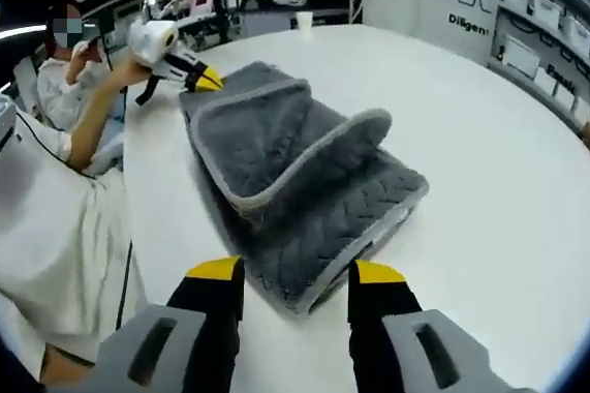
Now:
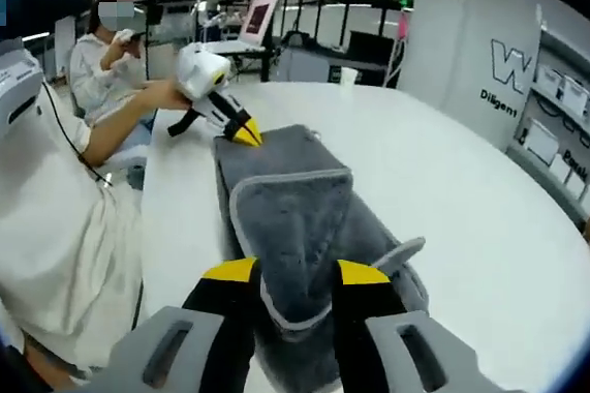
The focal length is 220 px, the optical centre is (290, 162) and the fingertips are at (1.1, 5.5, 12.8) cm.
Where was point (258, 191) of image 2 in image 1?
[217, 113]
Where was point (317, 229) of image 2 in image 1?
[277, 128]
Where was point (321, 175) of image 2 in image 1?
[276, 87]
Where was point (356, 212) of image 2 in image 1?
[320, 114]
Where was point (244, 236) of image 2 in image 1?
[207, 151]
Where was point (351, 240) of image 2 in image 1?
[315, 136]
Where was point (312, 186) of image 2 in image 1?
[269, 98]
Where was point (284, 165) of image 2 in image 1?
[242, 91]
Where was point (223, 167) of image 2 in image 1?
[189, 112]
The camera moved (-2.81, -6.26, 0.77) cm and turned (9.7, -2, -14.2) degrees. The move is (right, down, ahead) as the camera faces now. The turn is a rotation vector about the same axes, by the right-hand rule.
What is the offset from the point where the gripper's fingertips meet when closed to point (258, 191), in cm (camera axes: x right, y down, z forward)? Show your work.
Same point in image 1: (217, 113)
Lens distortion: too large to triangulate
Estimated depth ≈ 23.0 cm
Right of the camera ≈ -3.5 cm
Down from the camera ≈ 3.2 cm
Offset = (right, down, depth) - fingertips = (-3.5, 3.2, 23.0) - (1.1, 5.5, 12.8) = (-4.6, -2.3, 10.2) cm
Between the fingers? no
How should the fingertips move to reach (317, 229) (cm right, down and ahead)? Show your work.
Same point in image 1: (277, 128)
Lens distortion: small
Without the rotation = (277, 128) rotated by (-9.7, 2, 14.2) degrees = (289, 164)
Parallax in y = 164 - 229 = -65 px
Pixels from centre = 164 - 162 = 2 px
Depth = (focal length * move down - pixels from centre * move ahead) / parallax = (220 * (-6.26) - 2 * 0.77) / (-65) = (-1377.2 - 1.54) / (-65) = -1378.74 / (-65) = 21.2 cm
Right of the camera ≈ 2.7 cm
Down from the camera ≈ 6.7 cm
Offset = (right, down, depth) - fingertips = (2.7, 6.7, 21.2) - (1.1, 5.5, 12.8) = (1.6, 1.2, 8.4) cm
Between the fingers? no
